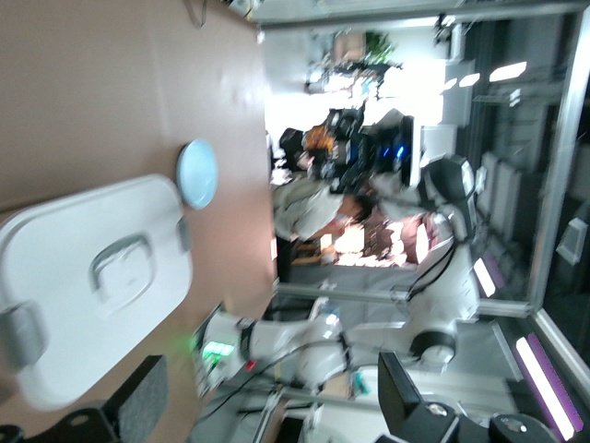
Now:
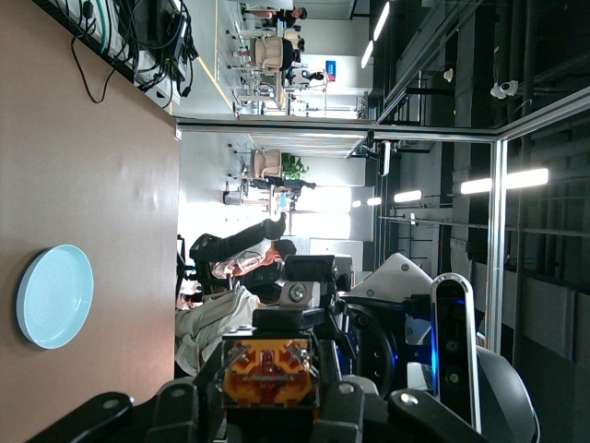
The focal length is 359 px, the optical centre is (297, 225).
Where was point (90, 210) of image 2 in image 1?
[207, 114]
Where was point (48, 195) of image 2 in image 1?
[182, 106]
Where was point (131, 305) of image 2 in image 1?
[240, 184]
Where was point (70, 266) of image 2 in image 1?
[201, 155]
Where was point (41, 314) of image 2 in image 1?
[191, 186]
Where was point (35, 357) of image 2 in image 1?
[191, 212]
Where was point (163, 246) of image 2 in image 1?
[256, 140]
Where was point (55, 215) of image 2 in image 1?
[188, 120]
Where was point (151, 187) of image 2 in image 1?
[243, 91]
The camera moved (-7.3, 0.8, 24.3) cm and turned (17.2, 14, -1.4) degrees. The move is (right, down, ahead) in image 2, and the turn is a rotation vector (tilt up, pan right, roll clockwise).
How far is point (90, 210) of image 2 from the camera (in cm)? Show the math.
Match in image 1: (207, 114)
Lens distortion: small
With the camera's turn undone = (207, 114) rotated by (-17.2, -14, 1.4) degrees = (114, 217)
Disparity in x = 114 - 90 = 24 px
Pixels from centre = 114 - 297 = -183 px
Depth = (focal length * move right - pixels from centre * move ahead) / disparity = (359 * (-7.3) - (-183) * 24.3) / 24 = (-2620.7 - (-4446.9)) / 24 = 1826.2 / 24 = 76.1 cm
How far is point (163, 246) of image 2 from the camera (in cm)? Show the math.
Match in image 1: (256, 140)
Lens distortion: small
With the camera's turn undone = (256, 140) rotated by (-17.2, -14, 1.4) degrees = (165, 246)
Disparity in x = 165 - 163 = 2 px, too small to triangulate
Estimated depth: about 117.2 cm
